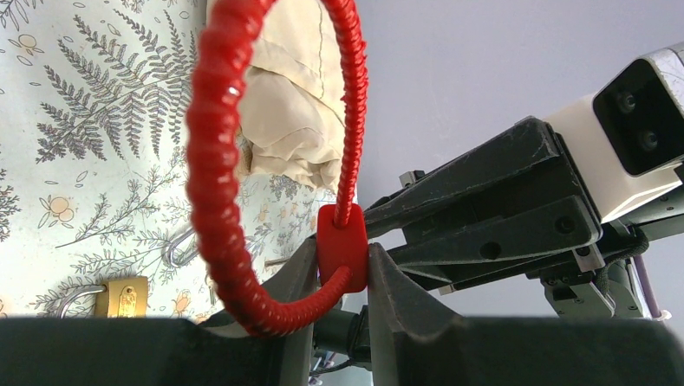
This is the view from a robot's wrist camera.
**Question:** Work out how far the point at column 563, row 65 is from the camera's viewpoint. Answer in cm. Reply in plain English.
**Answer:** The point at column 563, row 65 has a depth from the camera of 60 cm.

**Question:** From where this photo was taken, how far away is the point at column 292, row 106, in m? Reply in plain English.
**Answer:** Measured from the camera, the point at column 292, row 106 is 0.33 m away.

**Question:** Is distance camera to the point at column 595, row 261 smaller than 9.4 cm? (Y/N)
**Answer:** N

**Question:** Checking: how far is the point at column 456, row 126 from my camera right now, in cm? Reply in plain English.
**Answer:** The point at column 456, row 126 sits 69 cm from the camera.

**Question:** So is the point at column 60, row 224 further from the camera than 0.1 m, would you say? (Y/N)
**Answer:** Y

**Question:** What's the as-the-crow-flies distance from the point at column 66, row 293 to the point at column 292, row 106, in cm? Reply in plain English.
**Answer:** The straight-line distance between the point at column 66, row 293 and the point at column 292, row 106 is 21 cm.

